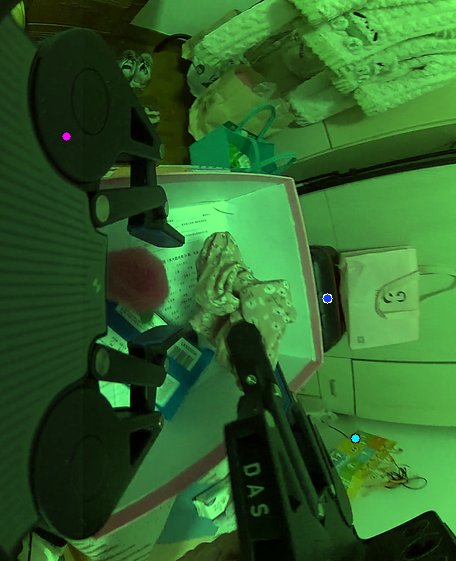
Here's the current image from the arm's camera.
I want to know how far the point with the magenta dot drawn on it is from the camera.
The camera is 40 mm from the point with the magenta dot drawn on it.
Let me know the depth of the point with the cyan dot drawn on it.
Roughly 832 mm.
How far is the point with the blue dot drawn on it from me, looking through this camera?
Around 811 mm.
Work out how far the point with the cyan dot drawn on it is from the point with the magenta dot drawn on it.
Best guess: 1137 mm.
